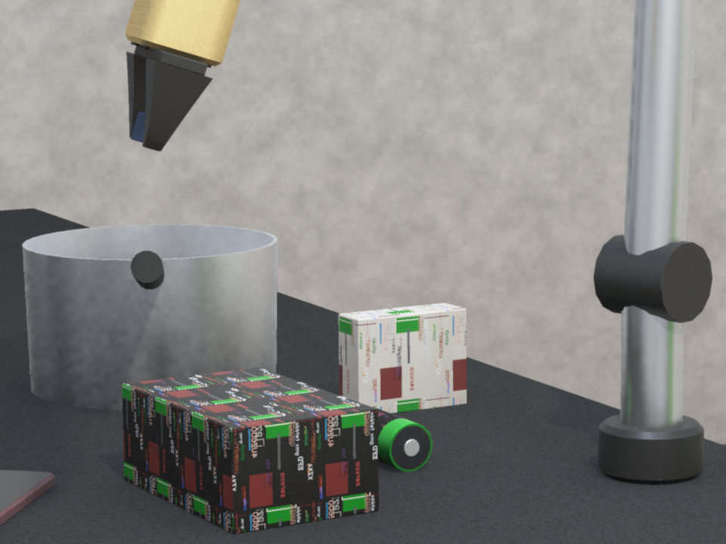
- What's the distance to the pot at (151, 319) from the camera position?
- 171 cm
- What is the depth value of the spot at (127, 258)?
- 189 cm
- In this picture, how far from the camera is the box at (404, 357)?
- 170 cm
